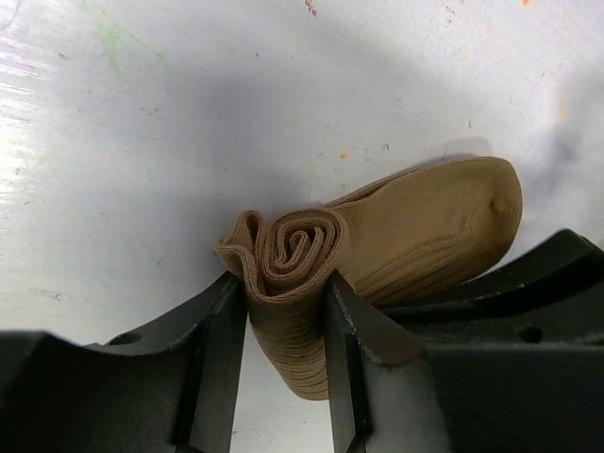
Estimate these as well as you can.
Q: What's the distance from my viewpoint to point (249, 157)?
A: Roughly 5.4 in.
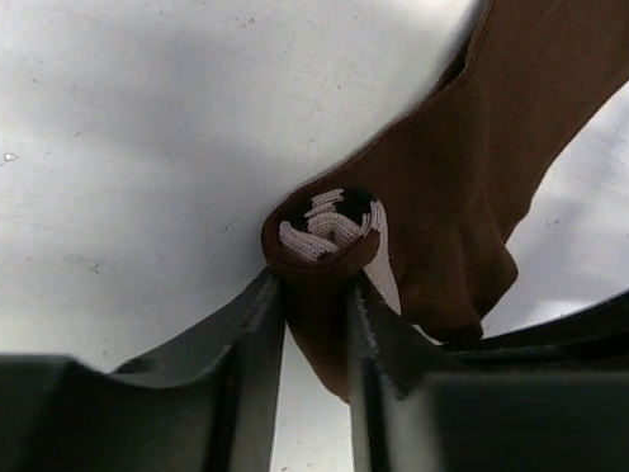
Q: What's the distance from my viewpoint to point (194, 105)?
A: Roughly 4.8 in.
